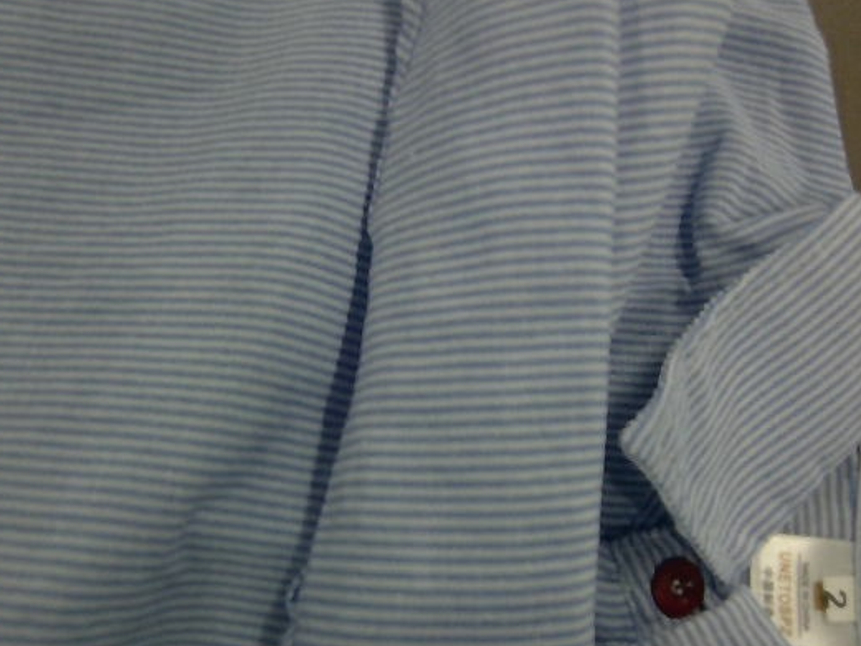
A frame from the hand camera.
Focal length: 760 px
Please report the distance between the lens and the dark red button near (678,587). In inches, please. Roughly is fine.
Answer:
6 in.
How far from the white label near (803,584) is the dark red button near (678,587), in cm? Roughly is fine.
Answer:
3 cm.
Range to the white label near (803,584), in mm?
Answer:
172 mm.
